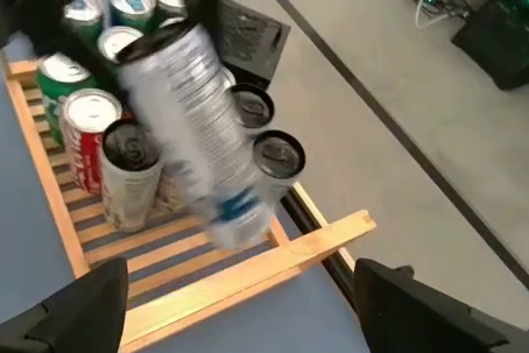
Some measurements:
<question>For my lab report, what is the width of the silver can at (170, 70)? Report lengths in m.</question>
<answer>I'd estimate 0.053 m.</answer>
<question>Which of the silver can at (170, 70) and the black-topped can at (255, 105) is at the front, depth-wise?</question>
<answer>The silver can is closer to the camera.</answer>
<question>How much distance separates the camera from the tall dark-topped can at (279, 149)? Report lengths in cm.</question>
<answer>I'd estimate 36.1 cm.</answer>
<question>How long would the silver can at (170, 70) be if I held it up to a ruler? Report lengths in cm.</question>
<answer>About 16.2 cm, I think.</answer>
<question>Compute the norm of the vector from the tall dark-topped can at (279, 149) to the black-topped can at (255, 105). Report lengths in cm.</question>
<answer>About 5.3 cm, straight-line.</answer>
